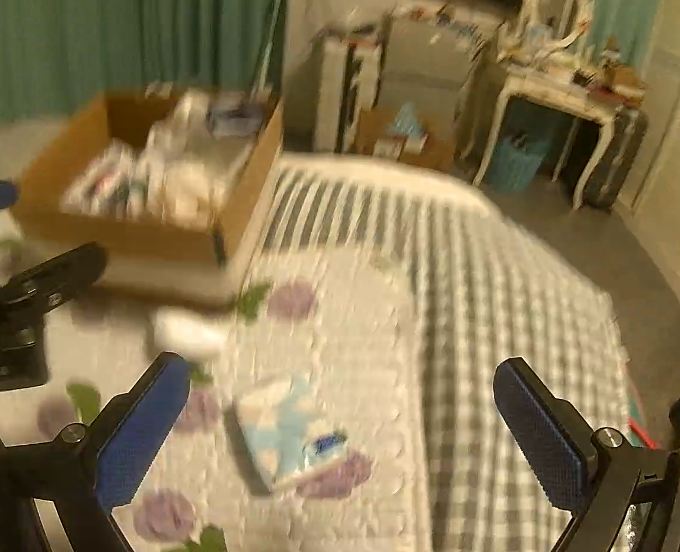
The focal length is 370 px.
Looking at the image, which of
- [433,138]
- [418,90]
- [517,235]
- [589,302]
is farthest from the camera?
[418,90]

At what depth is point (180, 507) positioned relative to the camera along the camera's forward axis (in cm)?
18.4

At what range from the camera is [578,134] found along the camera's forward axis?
5.919ft

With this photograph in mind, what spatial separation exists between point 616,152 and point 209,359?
7.539ft

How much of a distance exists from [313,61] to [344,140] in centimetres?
54.6

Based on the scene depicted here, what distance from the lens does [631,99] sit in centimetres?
136.5

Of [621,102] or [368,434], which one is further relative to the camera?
[621,102]

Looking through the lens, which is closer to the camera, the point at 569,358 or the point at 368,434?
the point at 368,434

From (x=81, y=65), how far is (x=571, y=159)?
281.6 centimetres

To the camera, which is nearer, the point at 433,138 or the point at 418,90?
the point at 433,138

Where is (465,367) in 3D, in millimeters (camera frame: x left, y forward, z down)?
(-92, 253, 69)

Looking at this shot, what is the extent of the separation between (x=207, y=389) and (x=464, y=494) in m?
0.192

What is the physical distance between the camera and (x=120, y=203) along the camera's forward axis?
27.0cm

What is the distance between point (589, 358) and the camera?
263 millimetres

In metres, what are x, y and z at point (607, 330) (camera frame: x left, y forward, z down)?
(-0.265, 0.290, 0.060)

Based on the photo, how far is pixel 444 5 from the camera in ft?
4.906

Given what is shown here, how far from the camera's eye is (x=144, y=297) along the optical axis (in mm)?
282

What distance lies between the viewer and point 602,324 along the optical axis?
291 mm

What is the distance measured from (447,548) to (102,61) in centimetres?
212.8

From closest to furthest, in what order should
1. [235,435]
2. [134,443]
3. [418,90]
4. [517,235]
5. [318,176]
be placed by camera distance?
[134,443] → [235,435] → [517,235] → [318,176] → [418,90]

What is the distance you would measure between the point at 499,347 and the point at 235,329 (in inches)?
8.31

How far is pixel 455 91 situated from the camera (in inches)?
61.19

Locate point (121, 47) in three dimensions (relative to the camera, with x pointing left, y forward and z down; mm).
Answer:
(1208, 1440, -1226)
